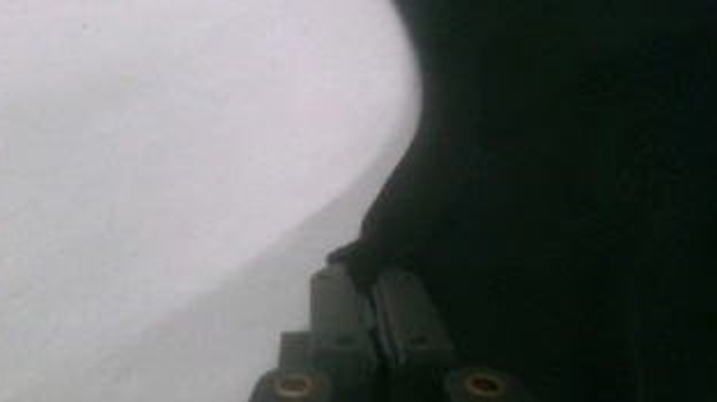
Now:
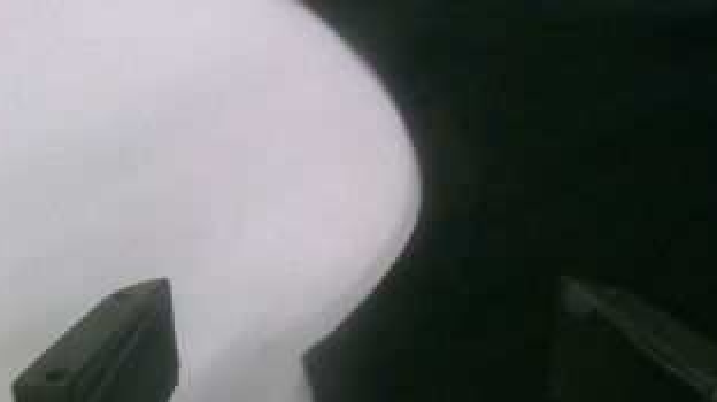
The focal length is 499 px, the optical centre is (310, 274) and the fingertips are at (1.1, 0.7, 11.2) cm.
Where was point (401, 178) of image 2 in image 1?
[393, 80]
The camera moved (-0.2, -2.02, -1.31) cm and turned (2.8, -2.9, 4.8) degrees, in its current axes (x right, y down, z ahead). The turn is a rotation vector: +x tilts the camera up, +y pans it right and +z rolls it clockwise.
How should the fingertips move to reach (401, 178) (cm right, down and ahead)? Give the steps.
Same point in image 1: (393, 80)
Lens distortion: small
Without the rotation = (393, 80) rotated by (-2.8, 2.9, -4.8) degrees = (402, 99)
Shift in y = 99 - 178 = -79 px
Pixels from centre = 99 - 274 = -175 px
Depth = (focal length * move down - pixels from centre * move ahead) / shift = (499 * (-2.02) - (-175) * (-1.31)) / (-79) = (-1007.98 - 229.25) / (-79) = -1237.23 / (-79) = 15.7 cm
Right of the camera = (x - centre x) * depth / focal length = (401 - 310) * 15.7 / 499 = 2.9 cm
Down from the camera = (y - centre y) * depth / focal length = (178 - 274) * 15.7 / 499 = -3.0 cm
Offset = (right, down, depth) - fingertips = (2.9, -3.0, 15.7) - (1.1, 0.7, 11.2) = (1.8, -3.7, 4.5) cm
Between the fingers? no
